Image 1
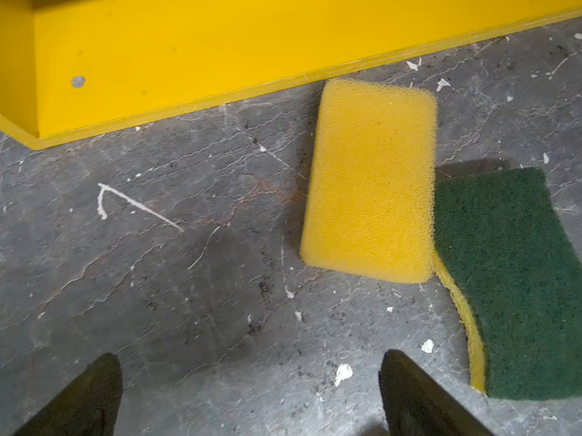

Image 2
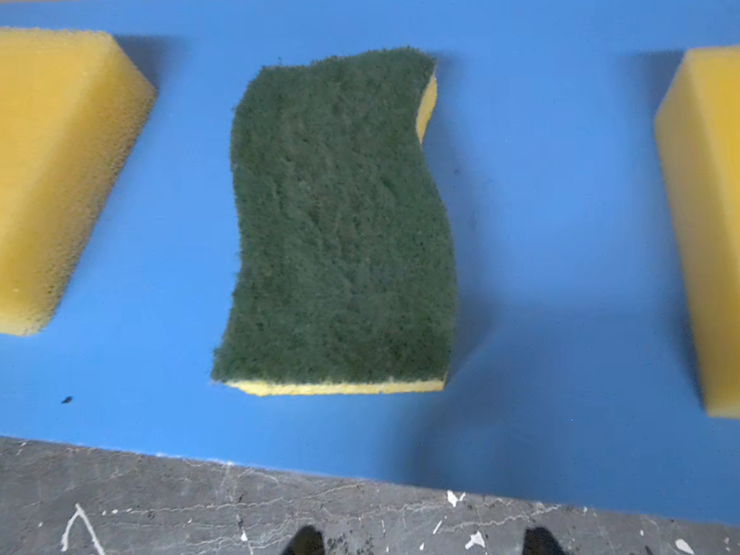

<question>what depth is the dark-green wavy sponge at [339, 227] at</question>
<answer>13.2 cm, roughly.</answer>
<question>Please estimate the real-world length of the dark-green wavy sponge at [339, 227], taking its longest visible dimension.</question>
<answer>11.1 cm, roughly.</answer>
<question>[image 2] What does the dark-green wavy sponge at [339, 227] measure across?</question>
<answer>6.6 cm or so.</answer>
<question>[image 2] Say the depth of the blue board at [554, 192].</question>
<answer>It's about 15.3 cm away.</answer>
